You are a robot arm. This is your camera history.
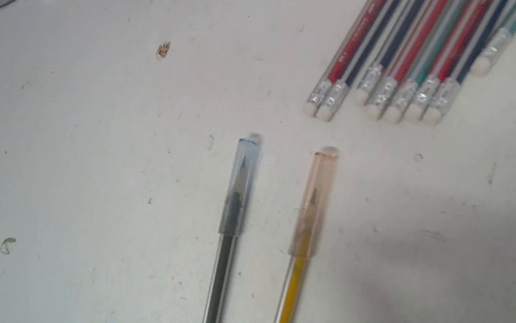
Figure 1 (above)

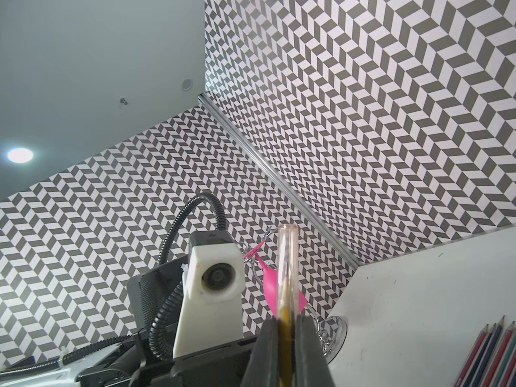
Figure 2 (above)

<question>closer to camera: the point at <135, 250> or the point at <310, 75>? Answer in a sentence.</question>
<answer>The point at <310, 75> is closer to the camera.</answer>
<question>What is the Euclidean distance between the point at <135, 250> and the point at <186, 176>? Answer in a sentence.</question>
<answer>It comes to 11 in.</answer>
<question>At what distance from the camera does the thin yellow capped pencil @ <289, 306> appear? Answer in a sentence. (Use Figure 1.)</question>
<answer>That's 6 in.</answer>
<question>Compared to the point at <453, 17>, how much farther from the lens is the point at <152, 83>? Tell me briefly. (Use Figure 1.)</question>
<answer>Roughly 3 in.</answer>
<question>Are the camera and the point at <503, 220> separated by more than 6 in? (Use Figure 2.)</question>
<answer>Yes.</answer>
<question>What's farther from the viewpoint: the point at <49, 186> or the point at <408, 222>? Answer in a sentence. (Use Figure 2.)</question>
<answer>It would be the point at <49, 186>.</answer>
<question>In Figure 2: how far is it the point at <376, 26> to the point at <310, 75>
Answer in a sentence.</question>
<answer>My estimate is 7 in.</answer>
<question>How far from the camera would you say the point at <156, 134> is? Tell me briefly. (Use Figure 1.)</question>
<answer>Depth: 8 in.</answer>
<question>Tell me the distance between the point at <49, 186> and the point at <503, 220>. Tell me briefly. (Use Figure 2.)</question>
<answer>Roughly 45 in.</answer>
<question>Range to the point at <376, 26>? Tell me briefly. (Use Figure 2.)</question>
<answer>Depth: 15 in.</answer>
